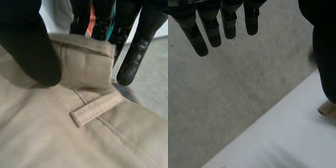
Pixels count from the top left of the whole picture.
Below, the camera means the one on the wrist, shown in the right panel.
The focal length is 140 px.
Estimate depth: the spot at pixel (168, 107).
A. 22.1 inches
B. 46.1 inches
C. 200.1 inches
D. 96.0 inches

A.

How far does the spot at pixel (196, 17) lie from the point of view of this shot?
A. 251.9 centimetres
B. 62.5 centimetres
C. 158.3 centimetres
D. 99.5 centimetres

B.

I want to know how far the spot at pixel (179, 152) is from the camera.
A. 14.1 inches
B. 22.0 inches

B.

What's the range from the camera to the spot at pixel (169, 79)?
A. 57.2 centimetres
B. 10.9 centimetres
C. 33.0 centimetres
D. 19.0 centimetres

A.

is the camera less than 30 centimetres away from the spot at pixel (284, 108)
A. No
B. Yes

A.

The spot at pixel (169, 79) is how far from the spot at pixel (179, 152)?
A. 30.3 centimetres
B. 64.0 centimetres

A.

